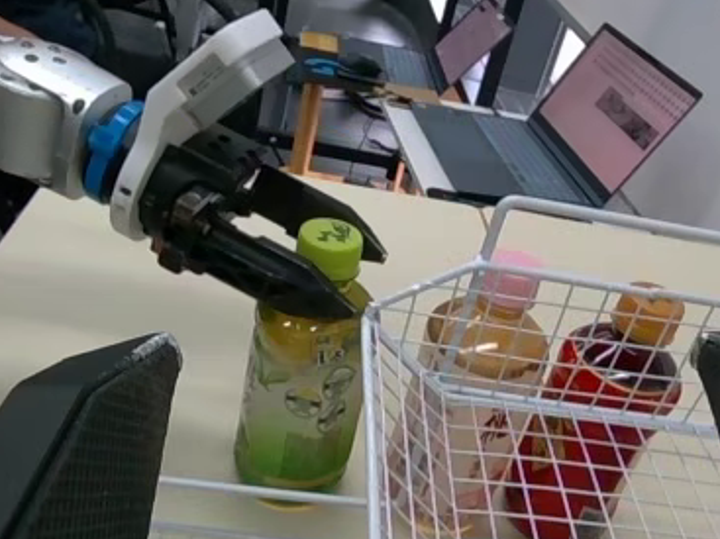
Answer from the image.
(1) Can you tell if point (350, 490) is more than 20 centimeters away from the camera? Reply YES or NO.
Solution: YES.
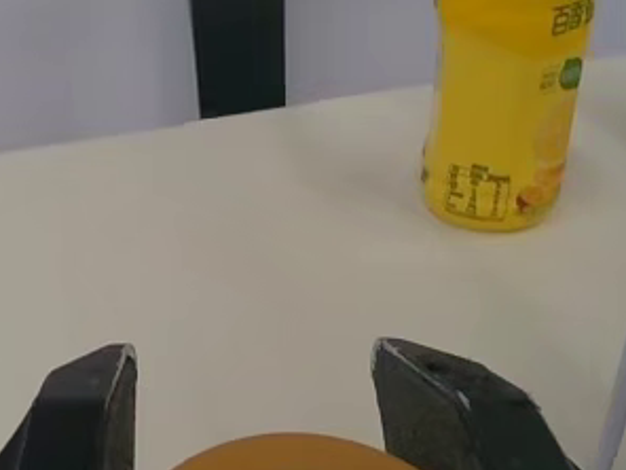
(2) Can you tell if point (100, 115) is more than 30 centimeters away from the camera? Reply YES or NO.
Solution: YES.
